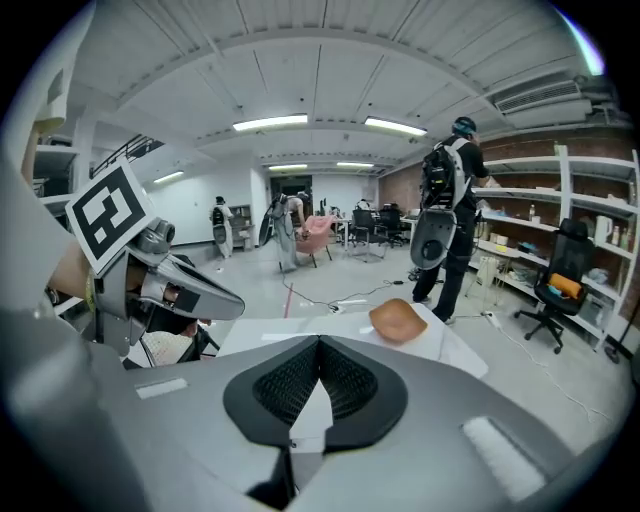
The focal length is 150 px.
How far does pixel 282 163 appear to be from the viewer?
4.400 metres

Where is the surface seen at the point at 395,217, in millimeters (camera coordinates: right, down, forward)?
(2106, -1220, 3895)

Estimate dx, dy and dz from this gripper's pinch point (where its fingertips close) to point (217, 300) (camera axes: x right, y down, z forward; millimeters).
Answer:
(-97, -13, 27)

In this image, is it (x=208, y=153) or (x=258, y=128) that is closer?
(x=258, y=128)

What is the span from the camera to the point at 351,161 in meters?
4.518

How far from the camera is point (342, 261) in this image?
2.851m

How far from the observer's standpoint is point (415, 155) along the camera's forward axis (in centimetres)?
363.8

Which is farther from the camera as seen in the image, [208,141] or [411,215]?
[411,215]

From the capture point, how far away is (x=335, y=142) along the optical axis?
11.560 ft

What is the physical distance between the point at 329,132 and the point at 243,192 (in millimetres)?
2791

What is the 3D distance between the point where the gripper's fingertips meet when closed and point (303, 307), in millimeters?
1474

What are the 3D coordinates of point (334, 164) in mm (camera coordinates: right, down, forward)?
(494, -3360, 4723)

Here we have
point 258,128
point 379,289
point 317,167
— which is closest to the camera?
point 379,289

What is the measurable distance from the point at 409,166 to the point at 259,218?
17.053ft

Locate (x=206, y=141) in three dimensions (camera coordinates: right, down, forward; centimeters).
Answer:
(-246.0, -258.8, 228.9)

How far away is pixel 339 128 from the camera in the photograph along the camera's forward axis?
2520 millimetres

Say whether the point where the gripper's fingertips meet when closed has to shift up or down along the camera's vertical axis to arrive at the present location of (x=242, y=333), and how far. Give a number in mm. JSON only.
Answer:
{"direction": "down", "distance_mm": 273}

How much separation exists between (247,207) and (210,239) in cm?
158.1

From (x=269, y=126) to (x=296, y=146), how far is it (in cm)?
157.5

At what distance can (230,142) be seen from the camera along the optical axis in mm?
2824

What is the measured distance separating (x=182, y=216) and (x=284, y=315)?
508.1 cm

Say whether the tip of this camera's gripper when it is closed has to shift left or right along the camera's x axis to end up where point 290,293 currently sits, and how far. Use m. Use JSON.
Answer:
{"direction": "left", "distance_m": 0.354}

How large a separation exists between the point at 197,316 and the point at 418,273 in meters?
2.418

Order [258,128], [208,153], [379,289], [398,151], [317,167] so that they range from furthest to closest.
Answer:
[317,167], [398,151], [208,153], [258,128], [379,289]

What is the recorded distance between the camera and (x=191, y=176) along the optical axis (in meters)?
3.446

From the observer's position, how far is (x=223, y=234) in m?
3.181
